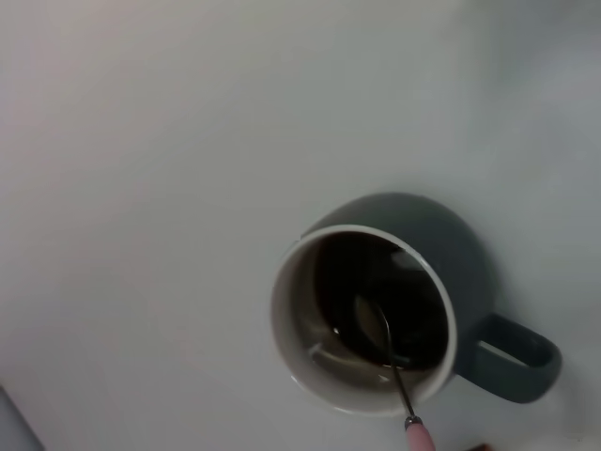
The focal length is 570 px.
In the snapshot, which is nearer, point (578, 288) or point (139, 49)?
point (578, 288)

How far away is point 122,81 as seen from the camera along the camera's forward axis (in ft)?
1.168

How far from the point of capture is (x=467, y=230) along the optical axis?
279 millimetres

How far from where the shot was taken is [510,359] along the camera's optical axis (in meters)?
0.232

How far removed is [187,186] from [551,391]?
0.745ft

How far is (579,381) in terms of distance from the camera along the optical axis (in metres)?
0.273

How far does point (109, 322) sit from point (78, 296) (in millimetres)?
30

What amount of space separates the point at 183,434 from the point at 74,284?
127 millimetres

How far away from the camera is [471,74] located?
0.890 feet

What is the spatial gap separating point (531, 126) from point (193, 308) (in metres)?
0.220

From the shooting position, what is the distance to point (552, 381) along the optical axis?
0.759 feet

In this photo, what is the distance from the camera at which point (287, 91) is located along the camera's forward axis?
1.024 ft

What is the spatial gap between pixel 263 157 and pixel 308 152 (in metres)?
0.028

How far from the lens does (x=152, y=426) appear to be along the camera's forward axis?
389 mm

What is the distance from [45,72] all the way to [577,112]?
0.319 meters

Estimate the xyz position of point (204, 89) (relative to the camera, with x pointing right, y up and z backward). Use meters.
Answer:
(-0.052, 0.080, -0.333)

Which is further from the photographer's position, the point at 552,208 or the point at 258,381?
the point at 258,381

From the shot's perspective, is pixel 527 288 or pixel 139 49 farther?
pixel 139 49

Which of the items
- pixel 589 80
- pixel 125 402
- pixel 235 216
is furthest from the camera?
pixel 125 402

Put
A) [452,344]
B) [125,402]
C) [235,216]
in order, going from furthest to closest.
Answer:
1. [125,402]
2. [235,216]
3. [452,344]

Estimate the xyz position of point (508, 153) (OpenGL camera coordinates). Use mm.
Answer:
(100, 35, -269)

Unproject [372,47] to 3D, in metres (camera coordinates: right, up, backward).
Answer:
(0.040, 0.091, -0.291)

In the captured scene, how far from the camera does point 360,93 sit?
29.6cm
